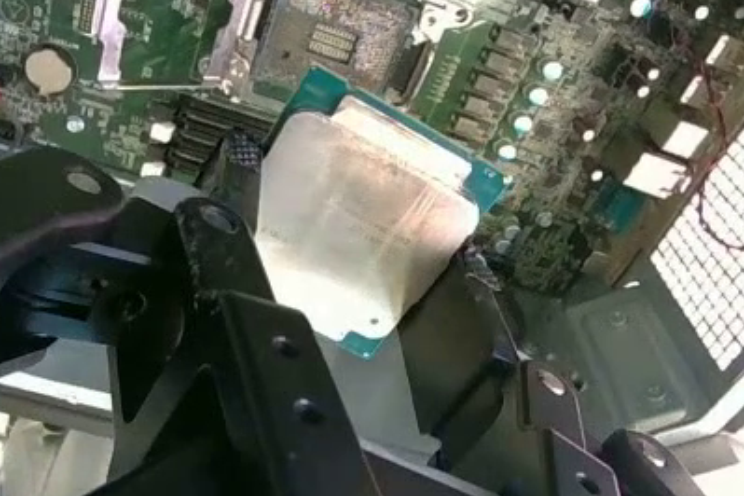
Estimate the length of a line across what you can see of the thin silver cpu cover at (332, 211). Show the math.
Real size ≈ 4.1 cm
Opposite edges: (264, 174), (440, 272)
Size in pixels = √((440 − 264)² + (272 − 174)²) = 201 px
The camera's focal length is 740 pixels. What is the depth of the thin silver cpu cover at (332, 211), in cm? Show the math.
Depth = focal length × real size ÷ size in pixels = 740 × 4.1 ÷ 201 = 15.1 cm
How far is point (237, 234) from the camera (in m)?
0.111
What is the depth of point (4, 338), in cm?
9.7
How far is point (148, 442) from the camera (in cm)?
9.6
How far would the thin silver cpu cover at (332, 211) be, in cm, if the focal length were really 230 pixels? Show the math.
Depth = focal length × real size ÷ size in pixels = 230 × 4.1 ÷ 201 = 4.7 cm
